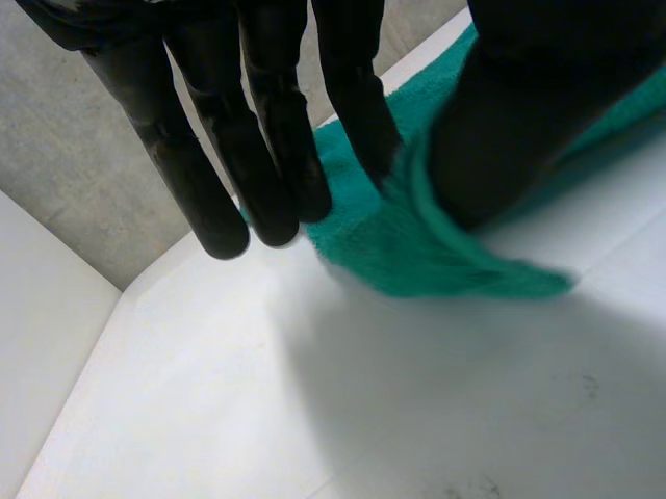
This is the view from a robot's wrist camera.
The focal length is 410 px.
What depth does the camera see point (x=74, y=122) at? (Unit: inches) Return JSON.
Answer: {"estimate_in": 21.2}
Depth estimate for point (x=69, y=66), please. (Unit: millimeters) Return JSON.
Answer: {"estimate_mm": 517}
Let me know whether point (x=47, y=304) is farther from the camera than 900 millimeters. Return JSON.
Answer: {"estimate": false}
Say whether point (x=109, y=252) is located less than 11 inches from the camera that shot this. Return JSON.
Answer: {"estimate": false}
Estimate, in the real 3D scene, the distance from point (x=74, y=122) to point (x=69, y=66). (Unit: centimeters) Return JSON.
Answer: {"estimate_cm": 6.9}
